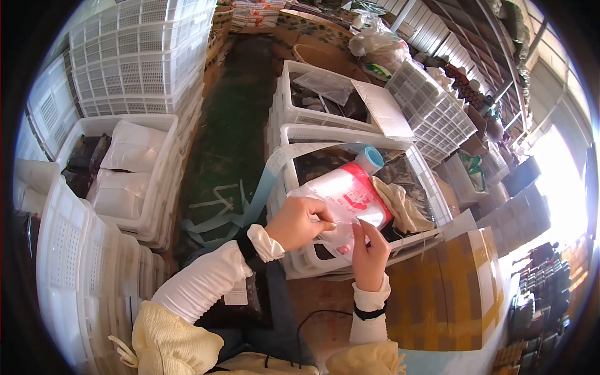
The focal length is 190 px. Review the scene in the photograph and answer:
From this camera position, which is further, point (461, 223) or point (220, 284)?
point (461, 223)

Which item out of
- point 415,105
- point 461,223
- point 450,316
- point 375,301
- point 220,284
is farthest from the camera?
point 415,105

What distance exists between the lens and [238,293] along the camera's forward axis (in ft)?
1.11

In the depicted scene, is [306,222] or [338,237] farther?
[338,237]

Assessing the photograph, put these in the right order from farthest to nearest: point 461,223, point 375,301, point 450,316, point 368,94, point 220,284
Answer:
point 368,94 → point 461,223 → point 450,316 → point 375,301 → point 220,284

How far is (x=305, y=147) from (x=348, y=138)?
21.9 cm

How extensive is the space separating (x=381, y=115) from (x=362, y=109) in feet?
0.28

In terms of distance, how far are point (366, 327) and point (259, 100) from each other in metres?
1.65

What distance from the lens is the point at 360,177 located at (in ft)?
1.73

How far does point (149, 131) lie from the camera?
464 millimetres

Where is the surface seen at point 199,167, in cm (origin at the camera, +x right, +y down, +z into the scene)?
(-59.2, -13.1, 93.3)

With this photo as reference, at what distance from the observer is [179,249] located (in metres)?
0.66

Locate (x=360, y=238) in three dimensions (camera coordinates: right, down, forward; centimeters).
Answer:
(8.8, 7.7, 30.2)

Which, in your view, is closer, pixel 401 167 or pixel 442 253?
pixel 442 253

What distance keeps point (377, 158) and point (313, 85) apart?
422 mm

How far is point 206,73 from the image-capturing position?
891mm

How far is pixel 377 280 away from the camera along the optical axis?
0.28m

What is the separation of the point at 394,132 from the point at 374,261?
0.63 m

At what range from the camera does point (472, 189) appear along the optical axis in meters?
1.20

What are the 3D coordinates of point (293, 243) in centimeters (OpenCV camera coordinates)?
(-2.0, 7.4, 26.5)

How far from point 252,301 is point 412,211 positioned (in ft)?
1.67

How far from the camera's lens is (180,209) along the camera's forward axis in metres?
0.79

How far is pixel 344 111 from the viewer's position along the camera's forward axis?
0.71 metres
